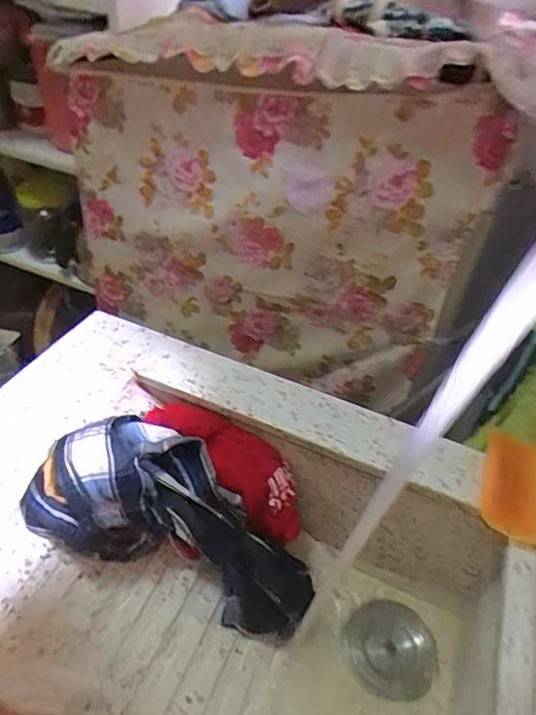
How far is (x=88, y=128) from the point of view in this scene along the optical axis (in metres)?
0.662

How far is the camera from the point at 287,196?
61.7 centimetres

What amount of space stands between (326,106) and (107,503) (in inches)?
17.95

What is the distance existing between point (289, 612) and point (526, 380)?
366mm

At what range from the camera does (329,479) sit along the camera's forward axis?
22.90 inches

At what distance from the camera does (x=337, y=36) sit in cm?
55.0

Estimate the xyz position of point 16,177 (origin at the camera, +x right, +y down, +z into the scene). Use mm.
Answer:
(-566, -404, 1156)

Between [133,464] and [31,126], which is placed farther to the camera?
[31,126]

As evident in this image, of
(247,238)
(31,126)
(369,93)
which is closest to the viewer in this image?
(369,93)

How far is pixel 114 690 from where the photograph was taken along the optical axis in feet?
1.495

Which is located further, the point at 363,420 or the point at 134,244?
the point at 134,244

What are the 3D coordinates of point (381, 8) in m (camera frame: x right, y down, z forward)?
(0.123, -0.378, 0.560)

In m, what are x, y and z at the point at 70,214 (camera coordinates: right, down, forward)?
(-0.434, -0.315, 1.134)

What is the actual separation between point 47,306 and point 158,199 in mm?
776

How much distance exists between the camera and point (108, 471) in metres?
0.489

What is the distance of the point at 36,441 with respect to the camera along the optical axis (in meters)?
0.518

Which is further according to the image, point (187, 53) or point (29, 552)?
point (187, 53)

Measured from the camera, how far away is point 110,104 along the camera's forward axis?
25.05 inches

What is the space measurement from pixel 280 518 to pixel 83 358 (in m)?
0.294

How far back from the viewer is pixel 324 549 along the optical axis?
2.153ft

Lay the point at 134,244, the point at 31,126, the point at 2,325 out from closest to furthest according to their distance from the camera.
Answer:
the point at 134,244, the point at 31,126, the point at 2,325

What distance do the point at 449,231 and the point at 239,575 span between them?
0.427m

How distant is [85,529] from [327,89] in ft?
1.599
